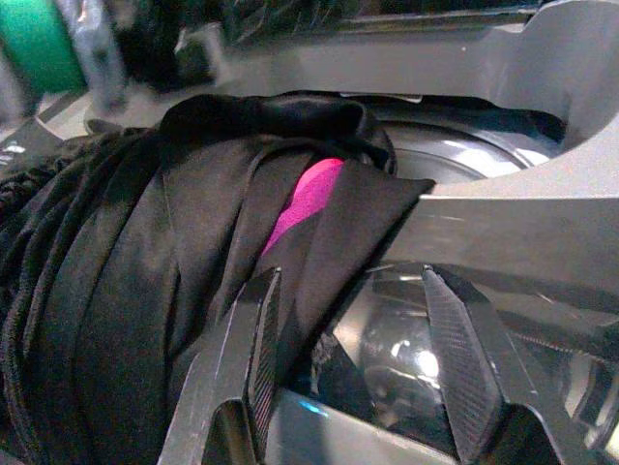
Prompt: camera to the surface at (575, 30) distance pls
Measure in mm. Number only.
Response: 289

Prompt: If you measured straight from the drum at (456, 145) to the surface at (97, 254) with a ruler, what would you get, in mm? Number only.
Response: 390

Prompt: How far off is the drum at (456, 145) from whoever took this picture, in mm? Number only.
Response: 438

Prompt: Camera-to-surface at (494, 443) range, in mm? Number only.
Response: 69

